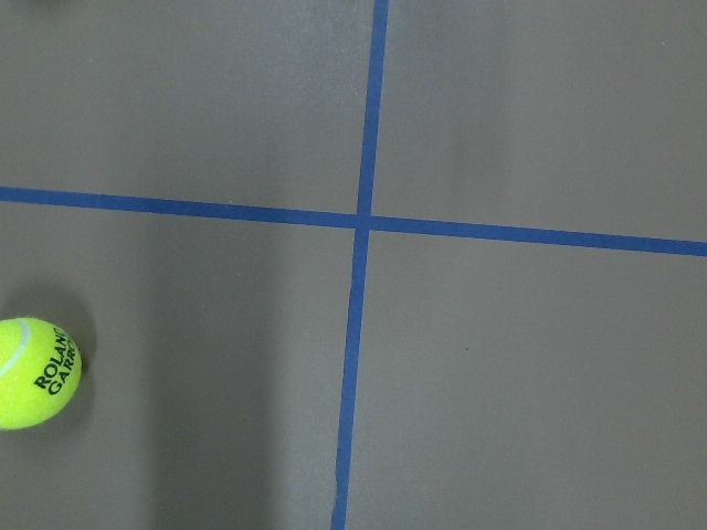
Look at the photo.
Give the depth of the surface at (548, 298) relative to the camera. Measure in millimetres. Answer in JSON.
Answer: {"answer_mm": 365}
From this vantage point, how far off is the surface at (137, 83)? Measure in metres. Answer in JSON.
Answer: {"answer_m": 0.355}
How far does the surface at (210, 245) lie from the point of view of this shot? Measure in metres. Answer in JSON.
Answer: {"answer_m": 0.358}
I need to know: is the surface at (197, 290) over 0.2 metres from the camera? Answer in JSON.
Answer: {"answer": true}
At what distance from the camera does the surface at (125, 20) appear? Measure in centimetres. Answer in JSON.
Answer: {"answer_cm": 35.4}
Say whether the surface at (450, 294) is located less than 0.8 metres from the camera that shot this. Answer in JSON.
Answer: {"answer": true}
